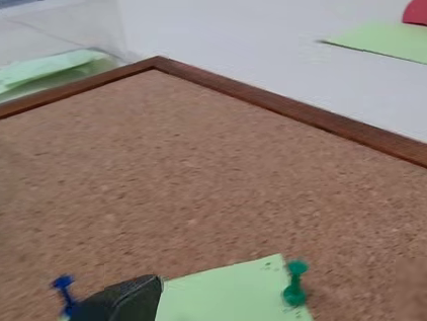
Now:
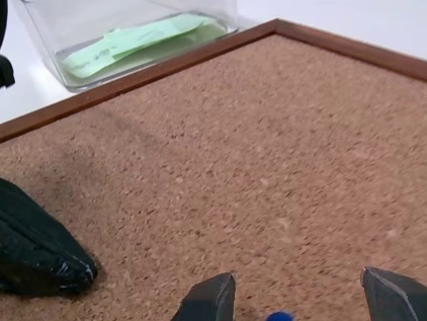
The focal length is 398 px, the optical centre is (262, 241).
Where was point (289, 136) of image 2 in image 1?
[137, 152]
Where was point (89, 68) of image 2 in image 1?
out of view
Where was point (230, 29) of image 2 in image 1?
[120, 63]
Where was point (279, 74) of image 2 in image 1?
[146, 102]
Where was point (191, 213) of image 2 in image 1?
[35, 214]
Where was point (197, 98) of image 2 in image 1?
[70, 122]
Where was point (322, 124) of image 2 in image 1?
[167, 141]
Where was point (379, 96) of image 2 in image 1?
[222, 119]
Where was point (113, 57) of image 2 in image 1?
[6, 86]
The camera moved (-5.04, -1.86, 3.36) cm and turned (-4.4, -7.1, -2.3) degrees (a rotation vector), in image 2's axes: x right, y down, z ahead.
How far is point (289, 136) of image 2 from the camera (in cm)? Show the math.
In image 1: (137, 152)
Lens distortion: small
With the camera's turn undone = (137, 152) rotated by (4.4, 7.1, 2.3) degrees = (192, 119)
Disparity in x = 192 - 289 = -97 px
Pixels from centre = 192 - 262 = -70 px
Depth = (focal length · move right - pixels from centre · move ahead) / disparity = (398 · (-5.04) - (-70) · 3.36) / (-97) = (-2005.92 - (-235.2)) / (-97) = -1770.72 / (-97) = 18.3 cm
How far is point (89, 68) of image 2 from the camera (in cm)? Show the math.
In image 1: out of view, so can't triangulate
Depth ≈ 27.7 cm
